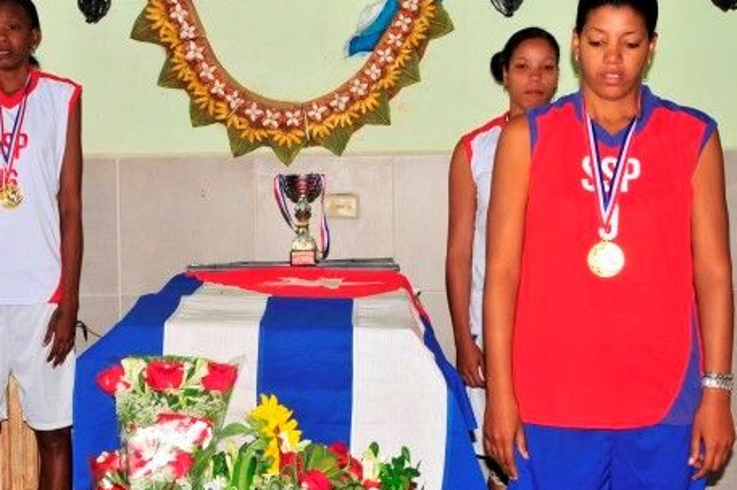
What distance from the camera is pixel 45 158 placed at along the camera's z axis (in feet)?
11.5

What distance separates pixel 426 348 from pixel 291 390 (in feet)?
1.09

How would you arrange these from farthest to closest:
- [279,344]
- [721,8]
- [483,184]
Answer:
[721,8] > [483,184] > [279,344]

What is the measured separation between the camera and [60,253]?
3.55 meters

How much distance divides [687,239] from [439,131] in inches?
79.7

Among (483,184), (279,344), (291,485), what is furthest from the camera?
(483,184)

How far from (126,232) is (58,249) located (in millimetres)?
773

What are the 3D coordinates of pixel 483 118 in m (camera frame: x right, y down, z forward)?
(0.42, -0.46, 4.36)

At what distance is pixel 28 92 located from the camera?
355 cm

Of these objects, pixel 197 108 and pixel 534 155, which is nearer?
pixel 534 155

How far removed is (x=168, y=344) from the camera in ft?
9.16

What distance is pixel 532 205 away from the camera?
7.89 ft

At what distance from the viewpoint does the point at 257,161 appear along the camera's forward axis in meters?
4.34

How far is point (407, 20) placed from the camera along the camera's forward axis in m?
4.27

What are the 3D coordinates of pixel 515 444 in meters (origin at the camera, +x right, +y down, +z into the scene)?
(0.29, 0.40, 2.42)

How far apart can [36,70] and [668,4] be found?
2212 mm

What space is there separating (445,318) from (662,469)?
2003 mm

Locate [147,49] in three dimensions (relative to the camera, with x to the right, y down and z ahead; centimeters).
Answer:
(-81, -72, 433)

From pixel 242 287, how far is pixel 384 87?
1150mm

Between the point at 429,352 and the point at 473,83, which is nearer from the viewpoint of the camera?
the point at 429,352

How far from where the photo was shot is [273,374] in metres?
2.80

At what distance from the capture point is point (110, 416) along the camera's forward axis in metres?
2.82
